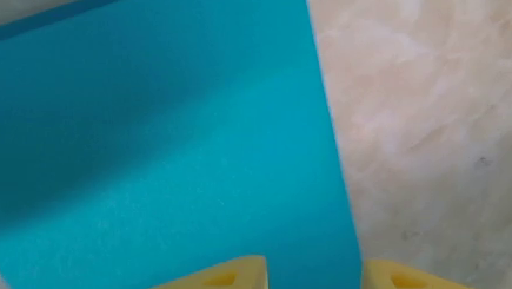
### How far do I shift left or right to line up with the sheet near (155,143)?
Probably 0.041 meters to the left.

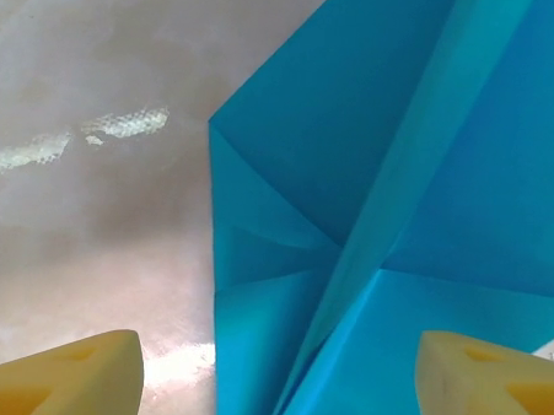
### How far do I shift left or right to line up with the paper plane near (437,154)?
Probably 0.043 meters to the right.

